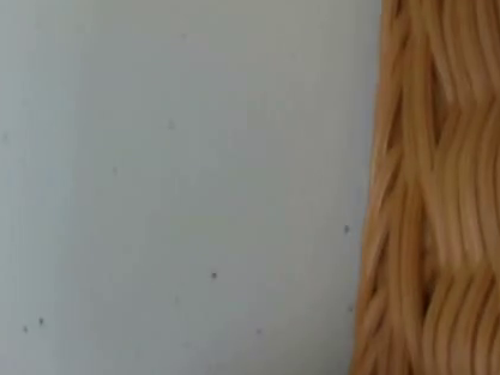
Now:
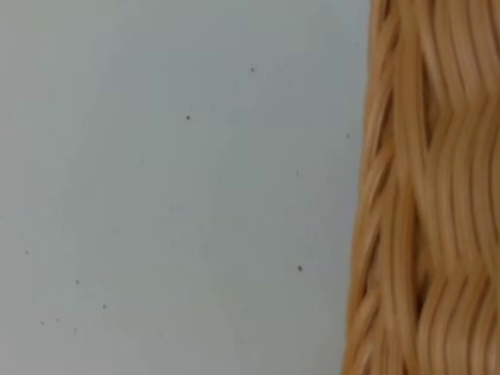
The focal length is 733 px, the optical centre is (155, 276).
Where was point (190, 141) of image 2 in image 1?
out of view
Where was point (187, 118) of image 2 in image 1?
out of view
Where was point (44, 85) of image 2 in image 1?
out of view
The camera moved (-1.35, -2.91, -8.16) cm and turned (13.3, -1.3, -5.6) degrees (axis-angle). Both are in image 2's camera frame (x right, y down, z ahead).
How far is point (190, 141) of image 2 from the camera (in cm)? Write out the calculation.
Same point in image 1: out of view, so can't triangulate
Depth ≈ 21.8 cm
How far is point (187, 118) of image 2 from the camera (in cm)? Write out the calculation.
Same point in image 1: out of view, so can't triangulate
Depth ≈ 22.0 cm
